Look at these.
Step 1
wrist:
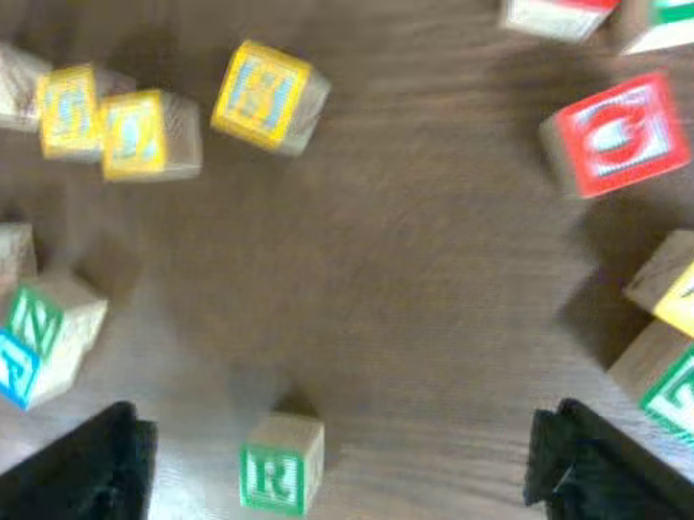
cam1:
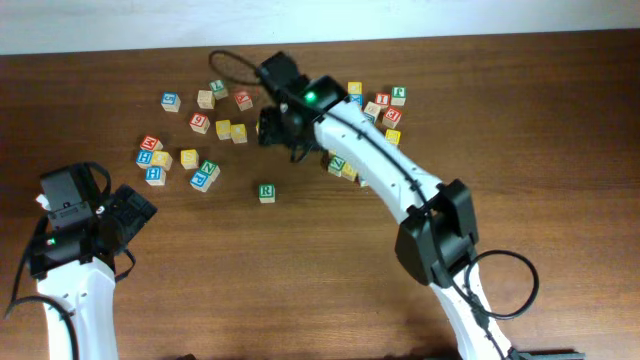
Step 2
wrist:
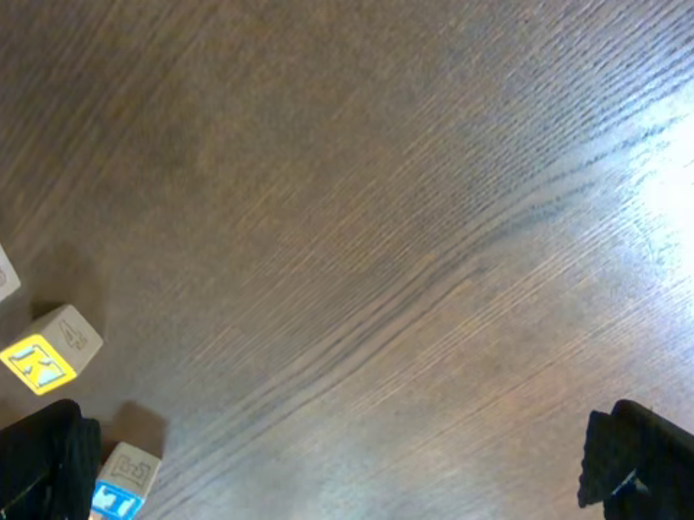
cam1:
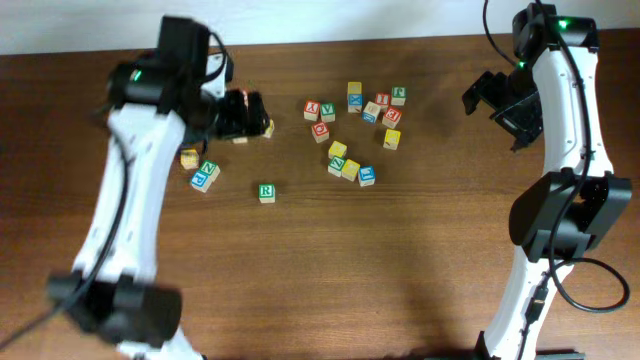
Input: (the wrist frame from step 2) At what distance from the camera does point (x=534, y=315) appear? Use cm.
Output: 25.4 centimeters
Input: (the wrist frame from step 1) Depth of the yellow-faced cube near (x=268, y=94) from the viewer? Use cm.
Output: 17.6 centimeters
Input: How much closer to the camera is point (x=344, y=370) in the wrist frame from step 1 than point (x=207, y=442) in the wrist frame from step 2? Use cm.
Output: 7.7 centimeters
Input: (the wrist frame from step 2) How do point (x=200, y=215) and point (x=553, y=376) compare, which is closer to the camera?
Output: Point (x=200, y=215)
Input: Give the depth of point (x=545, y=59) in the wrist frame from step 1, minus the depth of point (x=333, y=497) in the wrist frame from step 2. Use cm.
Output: -13.4 centimeters
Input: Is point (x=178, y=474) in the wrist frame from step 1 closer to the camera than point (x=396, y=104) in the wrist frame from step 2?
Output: No
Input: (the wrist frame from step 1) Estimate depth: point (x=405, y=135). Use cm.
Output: 19.7 centimeters
